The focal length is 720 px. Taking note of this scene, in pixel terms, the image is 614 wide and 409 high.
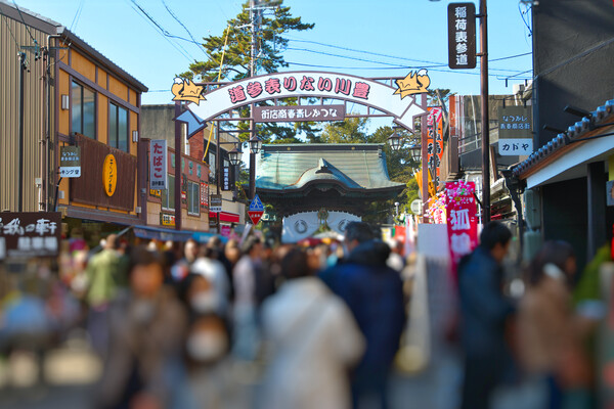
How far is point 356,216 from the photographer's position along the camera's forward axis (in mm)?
38094

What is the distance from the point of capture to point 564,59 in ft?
61.0

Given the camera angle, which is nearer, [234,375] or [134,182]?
[234,375]

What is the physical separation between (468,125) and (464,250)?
2193 centimetres

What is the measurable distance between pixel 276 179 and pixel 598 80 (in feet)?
76.6

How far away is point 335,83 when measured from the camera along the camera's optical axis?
21484 mm

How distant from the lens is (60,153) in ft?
61.9

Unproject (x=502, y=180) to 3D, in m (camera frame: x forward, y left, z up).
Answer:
(21.81, -5.91, 0.73)

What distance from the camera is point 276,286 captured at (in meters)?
7.70

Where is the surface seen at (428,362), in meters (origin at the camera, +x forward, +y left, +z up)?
(6.49, -1.09, -1.42)

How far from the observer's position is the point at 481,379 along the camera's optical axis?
5.40 meters

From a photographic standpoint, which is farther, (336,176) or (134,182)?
(336,176)

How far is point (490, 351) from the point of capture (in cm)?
541

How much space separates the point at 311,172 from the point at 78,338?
101 ft

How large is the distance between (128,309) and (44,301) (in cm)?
101

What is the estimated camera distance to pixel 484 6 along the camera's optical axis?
54.4 ft

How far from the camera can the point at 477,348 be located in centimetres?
544

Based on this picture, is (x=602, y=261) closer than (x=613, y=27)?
Yes

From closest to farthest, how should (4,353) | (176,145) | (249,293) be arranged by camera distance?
(4,353) < (249,293) < (176,145)

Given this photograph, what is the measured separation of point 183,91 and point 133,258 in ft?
56.0

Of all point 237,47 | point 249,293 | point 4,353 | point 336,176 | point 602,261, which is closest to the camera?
point 4,353

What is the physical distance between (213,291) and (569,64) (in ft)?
49.8

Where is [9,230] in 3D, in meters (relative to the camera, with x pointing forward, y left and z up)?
(14.23, 5.85, -0.51)
